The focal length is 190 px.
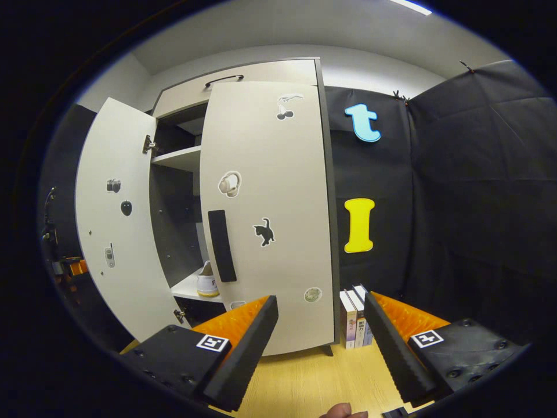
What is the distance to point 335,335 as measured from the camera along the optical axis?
402 millimetres

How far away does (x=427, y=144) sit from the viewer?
710mm

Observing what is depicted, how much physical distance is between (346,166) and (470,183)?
62.8cm

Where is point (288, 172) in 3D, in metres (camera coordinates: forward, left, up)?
(0.369, -0.019, 0.083)

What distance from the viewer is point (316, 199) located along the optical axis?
0.380 m

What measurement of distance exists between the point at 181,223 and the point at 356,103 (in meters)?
1.155

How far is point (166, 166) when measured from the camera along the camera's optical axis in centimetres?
53.7

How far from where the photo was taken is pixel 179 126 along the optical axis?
0.569 meters

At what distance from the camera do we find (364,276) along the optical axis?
0.863m

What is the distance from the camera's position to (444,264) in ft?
1.933

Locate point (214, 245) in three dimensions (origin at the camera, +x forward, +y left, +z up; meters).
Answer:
(0.337, 0.124, -0.076)

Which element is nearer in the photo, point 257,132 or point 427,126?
point 257,132

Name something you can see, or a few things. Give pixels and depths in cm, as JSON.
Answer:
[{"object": "shoe", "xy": [208, 283], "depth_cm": 43.7}]

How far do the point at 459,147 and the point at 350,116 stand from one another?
63.0 cm

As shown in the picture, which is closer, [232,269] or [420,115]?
[232,269]

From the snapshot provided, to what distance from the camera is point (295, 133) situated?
1.211 feet

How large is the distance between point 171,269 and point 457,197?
1184 mm

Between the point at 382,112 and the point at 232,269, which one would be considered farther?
the point at 382,112
